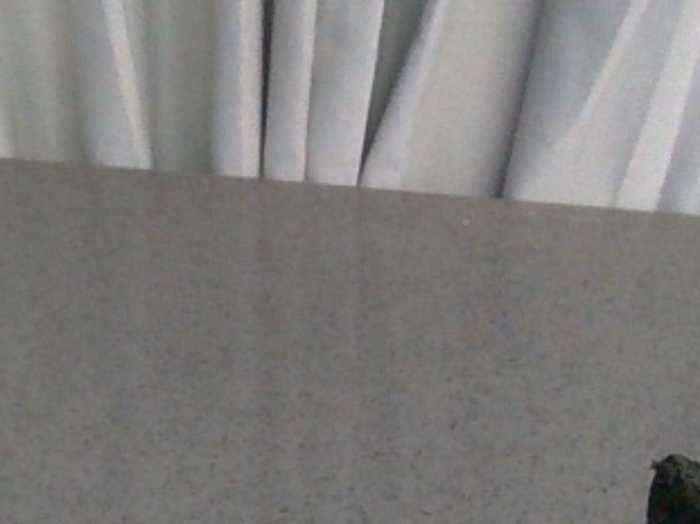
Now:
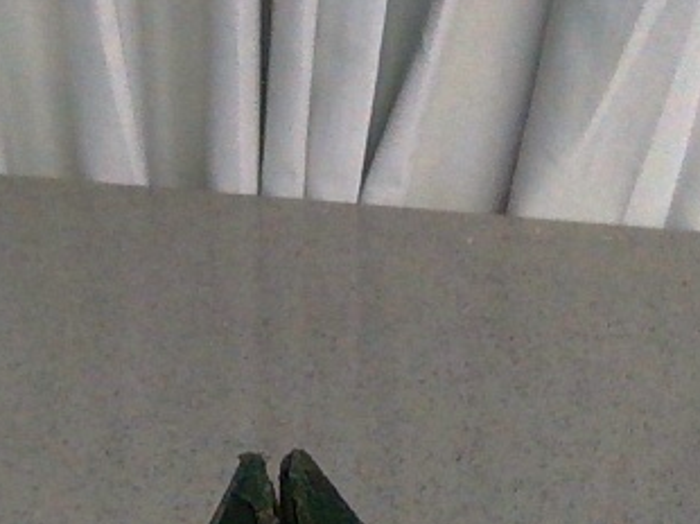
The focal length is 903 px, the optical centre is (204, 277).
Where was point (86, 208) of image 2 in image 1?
[92, 193]
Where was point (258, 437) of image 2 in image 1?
[259, 405]
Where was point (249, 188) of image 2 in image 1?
[251, 172]
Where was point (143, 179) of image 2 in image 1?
[147, 163]
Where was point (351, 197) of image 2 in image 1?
[350, 181]
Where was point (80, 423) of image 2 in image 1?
[87, 392]
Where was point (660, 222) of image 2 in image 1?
[651, 205]
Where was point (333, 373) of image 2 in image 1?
[332, 347]
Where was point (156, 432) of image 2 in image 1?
[161, 401]
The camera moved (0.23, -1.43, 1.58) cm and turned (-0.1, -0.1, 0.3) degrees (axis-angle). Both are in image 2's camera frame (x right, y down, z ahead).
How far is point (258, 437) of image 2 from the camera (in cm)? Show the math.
In image 1: (259, 405)
Lens distortion: small
Corrected for the turn = (259, 405) rotated by (0.1, 0.1, -0.3) degrees = (261, 403)
Shift in y = 403 − 437 = -34 px
Pixels from centre = 403 − 277 = 126 px
Depth = (focal length × move down − pixels from centre × move ahead) / shift = (903 × (-1.43) − 126 × 1.58) / (-34) = (-1291.29 − 199.08) / (-34) = -1490.37 / (-34) = 43.8 cm
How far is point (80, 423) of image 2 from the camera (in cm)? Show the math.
In image 1: (87, 392)
Lens distortion: small
Corrected for the turn = (87, 392) rotated by (0.1, 0.1, -0.3) degrees = (89, 391)
Shift in y = 391 − 423 = -32 px
Pixels from centre = 391 − 277 = 114 px
Depth = (focal length × move down − pixels from centre × move ahead) / shift = (903 × (-1.43) − 114 × 1.58) / (-32) = (-1291.29 − 180.12) / (-32) = -1471.41 / (-32) = 46.0 cm
